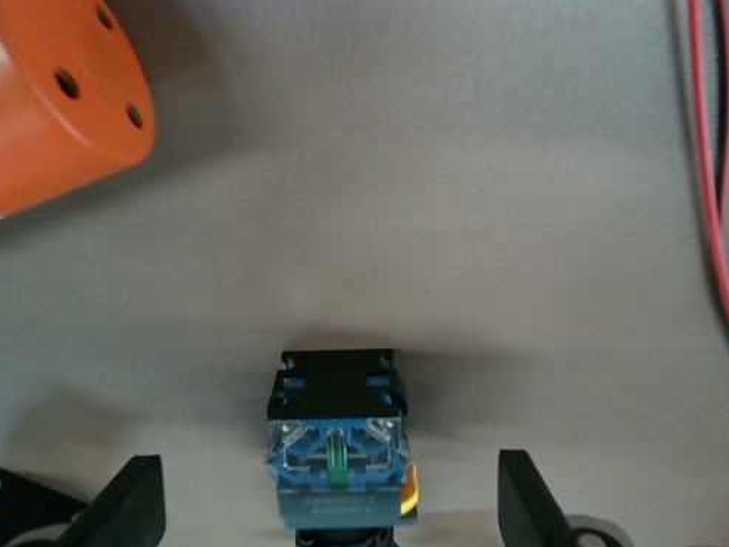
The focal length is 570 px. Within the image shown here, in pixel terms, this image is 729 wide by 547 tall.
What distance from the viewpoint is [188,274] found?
151 mm

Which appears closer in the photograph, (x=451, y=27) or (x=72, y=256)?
(x=451, y=27)

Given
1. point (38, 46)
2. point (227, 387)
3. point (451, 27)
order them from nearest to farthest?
point (38, 46) < point (451, 27) < point (227, 387)

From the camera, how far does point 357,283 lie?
0.153 m

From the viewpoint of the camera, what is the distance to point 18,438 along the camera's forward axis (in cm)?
17.7

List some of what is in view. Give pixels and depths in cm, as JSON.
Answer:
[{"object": "green button", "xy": [335, 469], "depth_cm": 14.4}]

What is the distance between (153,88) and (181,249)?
0.041 meters

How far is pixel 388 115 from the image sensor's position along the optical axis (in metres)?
0.132

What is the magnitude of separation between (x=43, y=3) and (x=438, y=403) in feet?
0.456

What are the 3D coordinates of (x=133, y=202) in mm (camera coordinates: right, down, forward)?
(-58, -18, 142)

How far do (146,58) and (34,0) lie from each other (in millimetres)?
32

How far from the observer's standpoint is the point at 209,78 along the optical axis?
128 millimetres

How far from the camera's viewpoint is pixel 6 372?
165mm

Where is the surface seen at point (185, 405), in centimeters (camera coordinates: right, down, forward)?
(-5.3, 3.9, 17.2)

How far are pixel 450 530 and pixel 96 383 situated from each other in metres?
0.126

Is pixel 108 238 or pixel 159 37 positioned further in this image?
pixel 108 238

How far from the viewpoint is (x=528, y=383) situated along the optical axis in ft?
0.557

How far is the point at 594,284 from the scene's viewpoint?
154 millimetres
